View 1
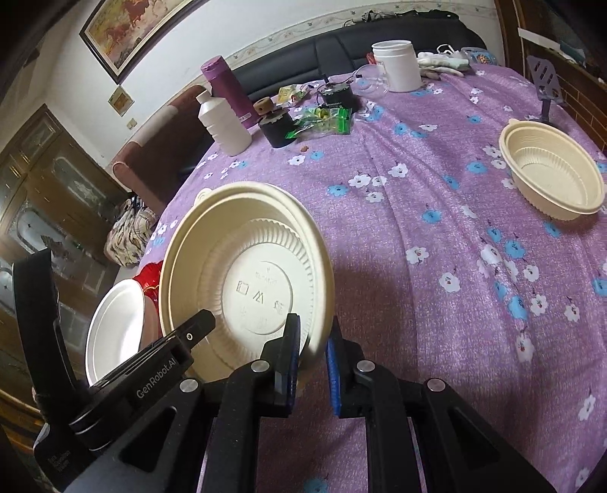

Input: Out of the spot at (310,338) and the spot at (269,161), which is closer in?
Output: I'd say the spot at (310,338).
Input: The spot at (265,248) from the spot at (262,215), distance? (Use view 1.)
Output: About 1.0 inches apart.
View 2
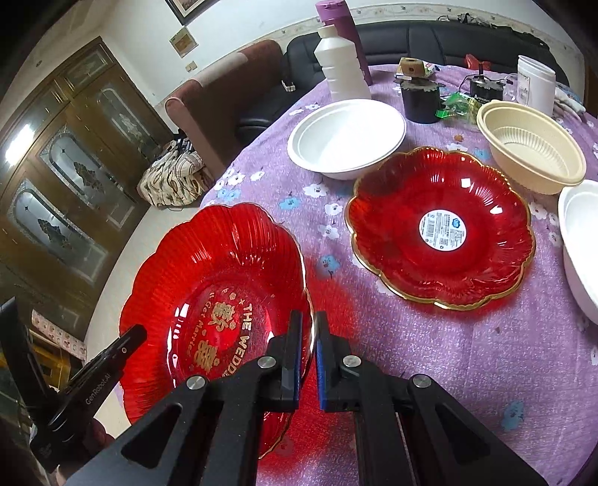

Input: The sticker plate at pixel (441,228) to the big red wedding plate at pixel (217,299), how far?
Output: That's roughly 8.0 inches.
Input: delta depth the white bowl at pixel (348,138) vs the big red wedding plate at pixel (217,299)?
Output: Around 2.7 inches deeper.
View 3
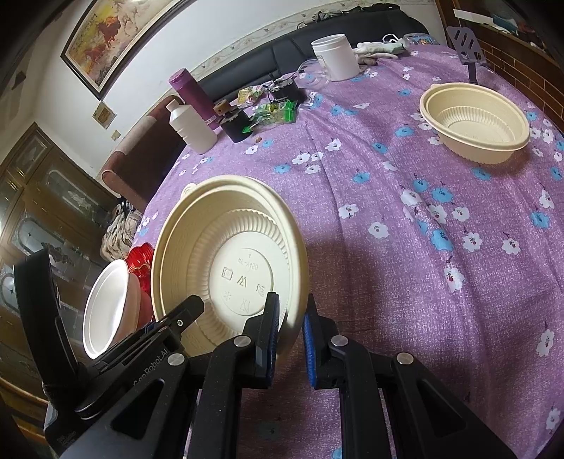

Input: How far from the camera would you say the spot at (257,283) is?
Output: That's 6.5 inches.
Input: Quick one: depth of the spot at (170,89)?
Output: Looks like 54.9 inches.
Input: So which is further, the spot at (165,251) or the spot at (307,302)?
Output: The spot at (165,251) is more distant.
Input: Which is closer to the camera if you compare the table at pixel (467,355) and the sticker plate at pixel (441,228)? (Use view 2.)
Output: The table is closer to the camera.
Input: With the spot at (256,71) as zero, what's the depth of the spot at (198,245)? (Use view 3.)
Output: Roughly -37.4 inches.
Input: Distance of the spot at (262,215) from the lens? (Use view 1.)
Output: 6.4 inches or so.
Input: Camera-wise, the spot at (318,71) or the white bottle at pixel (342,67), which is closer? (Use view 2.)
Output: Looks like the white bottle at pixel (342,67).
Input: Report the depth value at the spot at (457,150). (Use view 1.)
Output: About 9.1 inches.
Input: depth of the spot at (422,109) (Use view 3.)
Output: Roughly 6.9 inches.
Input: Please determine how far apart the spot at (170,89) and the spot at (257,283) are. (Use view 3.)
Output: About 84.8 inches.
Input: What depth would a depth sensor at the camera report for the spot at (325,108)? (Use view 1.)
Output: I'd estimate 14.4 inches.
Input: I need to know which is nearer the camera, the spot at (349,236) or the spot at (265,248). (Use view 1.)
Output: Should be the spot at (265,248).
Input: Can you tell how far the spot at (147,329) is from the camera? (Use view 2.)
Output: Maybe 7.0 inches.
